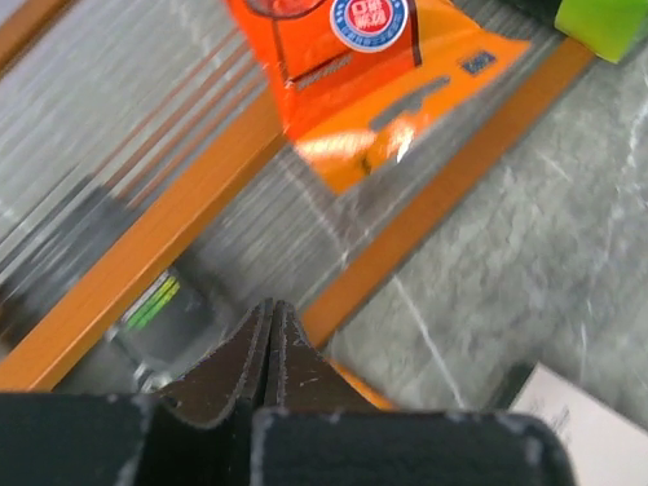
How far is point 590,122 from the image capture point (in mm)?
330

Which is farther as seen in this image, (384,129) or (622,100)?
(622,100)

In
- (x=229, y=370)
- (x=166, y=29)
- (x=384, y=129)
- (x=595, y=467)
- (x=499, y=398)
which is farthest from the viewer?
(x=166, y=29)

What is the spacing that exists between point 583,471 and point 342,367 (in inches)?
5.36

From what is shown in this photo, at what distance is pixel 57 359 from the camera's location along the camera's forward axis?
17.8 cm

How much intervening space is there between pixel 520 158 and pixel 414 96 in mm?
197

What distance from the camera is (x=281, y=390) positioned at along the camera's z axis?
0.265 ft

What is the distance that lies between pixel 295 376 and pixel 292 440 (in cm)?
5.7

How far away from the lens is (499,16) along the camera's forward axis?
357 millimetres

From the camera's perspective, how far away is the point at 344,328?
32.3 centimetres

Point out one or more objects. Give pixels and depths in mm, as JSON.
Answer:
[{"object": "orange packet", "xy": [351, 42], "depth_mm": 167}, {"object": "shelf slats", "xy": [79, 197], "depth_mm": 378}]

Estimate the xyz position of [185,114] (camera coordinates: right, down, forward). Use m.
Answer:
(-0.105, -0.098, 0.381)

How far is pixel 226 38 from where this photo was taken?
39.1 centimetres

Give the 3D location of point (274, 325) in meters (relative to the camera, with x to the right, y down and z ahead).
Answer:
(-0.012, 0.020, 0.120)

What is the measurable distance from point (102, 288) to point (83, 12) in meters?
0.345

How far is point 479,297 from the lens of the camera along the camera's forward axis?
314 mm

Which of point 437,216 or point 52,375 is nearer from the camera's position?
point 52,375

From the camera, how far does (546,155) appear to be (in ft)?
1.081
